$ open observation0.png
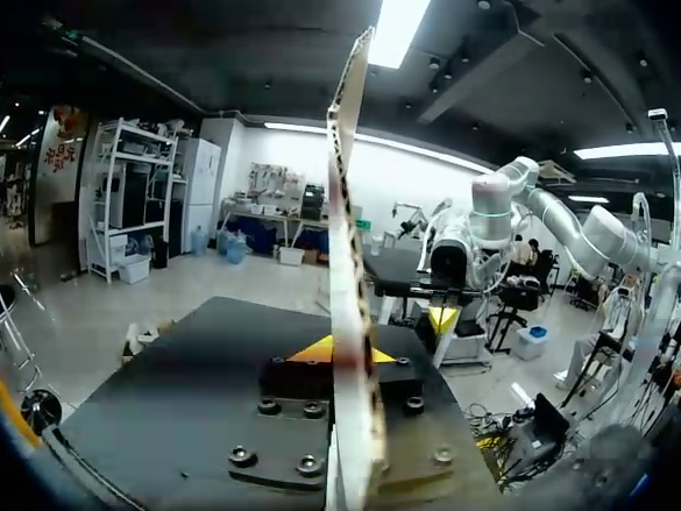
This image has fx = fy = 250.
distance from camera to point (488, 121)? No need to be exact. Along the camera's viewing axis, point (488, 121) is 3.6 m out.
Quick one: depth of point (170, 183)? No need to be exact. From the viewpoint of this photo, point (170, 183) is 2.8 m away.
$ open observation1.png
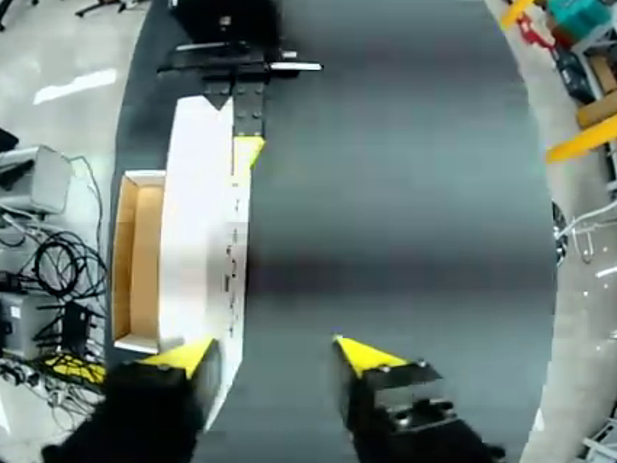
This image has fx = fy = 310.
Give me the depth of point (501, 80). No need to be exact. Measured from the camera, point (501, 80) is 0.4 m away.
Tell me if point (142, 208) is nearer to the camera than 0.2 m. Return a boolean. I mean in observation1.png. False
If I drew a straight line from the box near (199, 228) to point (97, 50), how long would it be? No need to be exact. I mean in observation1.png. The 3D distance between the box near (199, 228) and point (97, 50) comes to 1.7 m.
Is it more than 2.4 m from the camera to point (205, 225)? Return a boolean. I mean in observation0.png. True
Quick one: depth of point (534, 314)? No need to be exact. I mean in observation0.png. Relative to the camera, point (534, 314) sits at a depth of 3.3 m.
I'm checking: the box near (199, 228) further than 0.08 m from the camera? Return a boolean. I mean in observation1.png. True
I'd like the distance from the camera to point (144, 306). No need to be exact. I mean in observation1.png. In camera coordinates, point (144, 306) has a depth of 0.3 m.
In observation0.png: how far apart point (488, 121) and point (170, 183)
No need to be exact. The distance from point (488, 121) to point (170, 183) is 5.6 m.
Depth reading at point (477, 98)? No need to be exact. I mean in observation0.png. Point (477, 98) is at a depth of 2.9 m.
